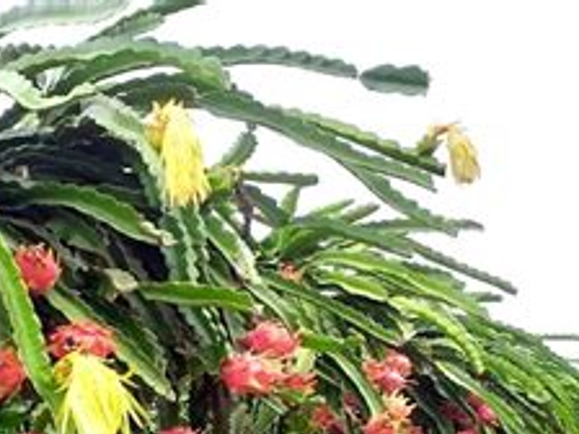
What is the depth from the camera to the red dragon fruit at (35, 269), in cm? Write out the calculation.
Edges: (38, 244), (38, 294)
Actual size across the view ≈ 10.4 cm
Apparent size = 294 - 244 = 50 px
Focal length ≈ 1150 px
Distance from the camera = focal length × actual size / apparent size = 1150 × 10.4 / 50 = 239.2 cm
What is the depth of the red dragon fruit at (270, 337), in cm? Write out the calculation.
Edges: (245, 333), (299, 347)
Actual size across the view ≈ 13.7 cm
Apparent size = √((299 - 245)² + (347 - 333)²) = 56 px
Distance from the camera = focal length × actual size / apparent size = 1150 × 13.7 / 56 = 281.3 cm
